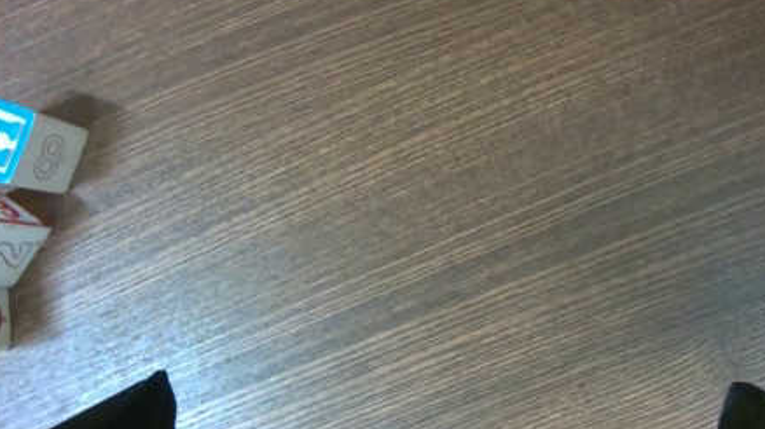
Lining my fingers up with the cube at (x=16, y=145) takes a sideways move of 17 cm to the left.
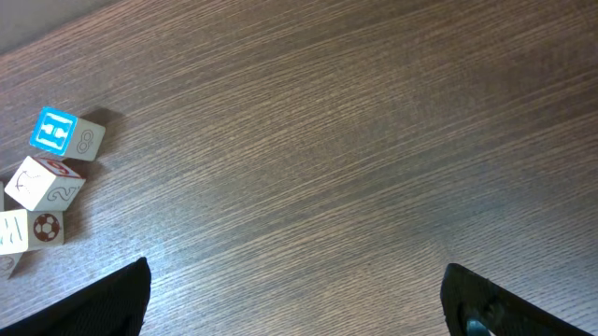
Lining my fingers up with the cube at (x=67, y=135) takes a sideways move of 17 cm to the left.
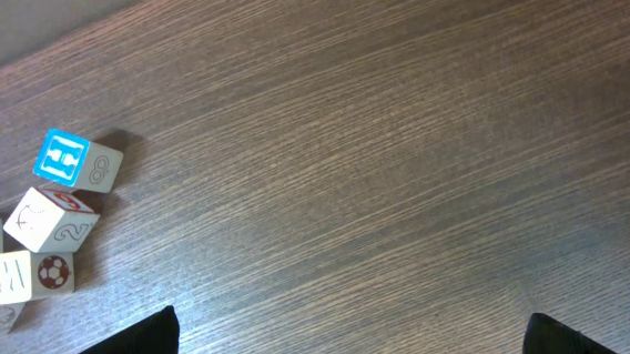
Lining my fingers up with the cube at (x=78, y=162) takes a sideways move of 17 cm to the left.
